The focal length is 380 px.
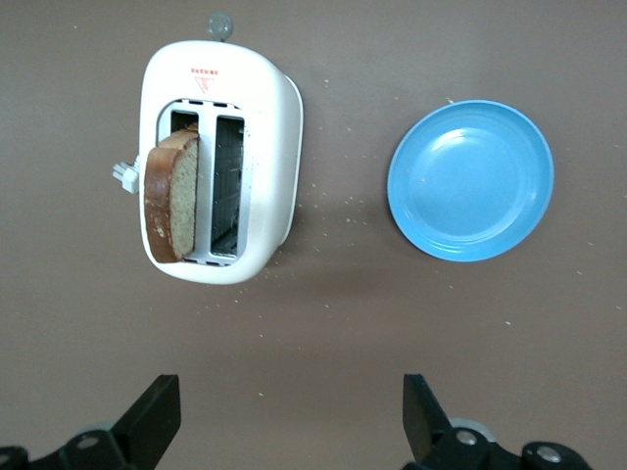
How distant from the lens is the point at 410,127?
47.6 centimetres

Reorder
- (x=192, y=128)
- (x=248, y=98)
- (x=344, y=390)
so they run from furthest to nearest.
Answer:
(x=344, y=390)
(x=192, y=128)
(x=248, y=98)

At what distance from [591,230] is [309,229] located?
371 millimetres

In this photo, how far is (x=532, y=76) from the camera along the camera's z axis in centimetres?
45.3

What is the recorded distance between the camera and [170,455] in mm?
627

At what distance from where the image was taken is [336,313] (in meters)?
0.545

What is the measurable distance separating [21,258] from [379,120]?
55.1 cm

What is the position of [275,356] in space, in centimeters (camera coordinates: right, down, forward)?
(-6.2, 17.6, 56.8)

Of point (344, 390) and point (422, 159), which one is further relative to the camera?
point (344, 390)

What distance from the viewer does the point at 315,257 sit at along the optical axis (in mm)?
526

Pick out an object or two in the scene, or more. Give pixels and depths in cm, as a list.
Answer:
- toaster [219,162]: 35.7 cm

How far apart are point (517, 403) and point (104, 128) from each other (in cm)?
70.4

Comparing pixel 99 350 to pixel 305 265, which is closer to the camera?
pixel 305 265

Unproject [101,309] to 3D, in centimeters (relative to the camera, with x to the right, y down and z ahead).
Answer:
(-32.4, 10.6, 56.8)

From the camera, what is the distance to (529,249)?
50.5 centimetres

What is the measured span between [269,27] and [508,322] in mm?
503

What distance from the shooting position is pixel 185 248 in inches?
13.33

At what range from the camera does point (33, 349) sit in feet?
1.945
